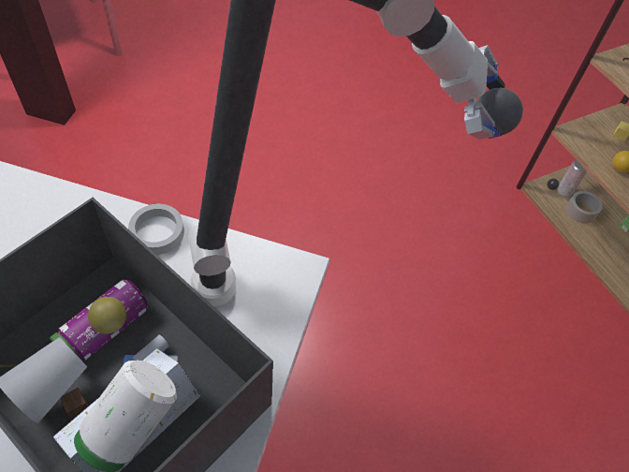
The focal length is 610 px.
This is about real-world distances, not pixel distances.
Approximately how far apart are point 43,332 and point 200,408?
11.75 inches

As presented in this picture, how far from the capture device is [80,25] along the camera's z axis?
8.070 feet

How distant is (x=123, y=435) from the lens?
74.0 cm

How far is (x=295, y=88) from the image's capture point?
91.57 inches

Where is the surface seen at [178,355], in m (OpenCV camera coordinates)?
(-0.224, 0.196, 0.991)

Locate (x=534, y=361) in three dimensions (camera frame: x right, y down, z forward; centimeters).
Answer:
(61.9, 35.4, 174.2)

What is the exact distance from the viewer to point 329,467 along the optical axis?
1.533 m

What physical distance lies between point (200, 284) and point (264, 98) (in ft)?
4.542

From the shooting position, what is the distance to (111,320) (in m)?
0.905

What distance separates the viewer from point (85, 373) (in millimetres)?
962

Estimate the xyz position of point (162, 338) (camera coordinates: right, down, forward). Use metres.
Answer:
(-0.247, 0.166, 0.978)

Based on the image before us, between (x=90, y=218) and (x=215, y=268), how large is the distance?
0.223 m

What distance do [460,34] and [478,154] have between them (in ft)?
4.936

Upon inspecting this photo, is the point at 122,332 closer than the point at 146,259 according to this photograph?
No

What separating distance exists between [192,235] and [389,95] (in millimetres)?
1554

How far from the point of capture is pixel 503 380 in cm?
170.2

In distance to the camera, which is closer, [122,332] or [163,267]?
[163,267]

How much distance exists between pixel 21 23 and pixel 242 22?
4.864ft

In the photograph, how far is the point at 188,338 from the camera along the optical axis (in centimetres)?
100.9

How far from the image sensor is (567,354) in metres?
1.763
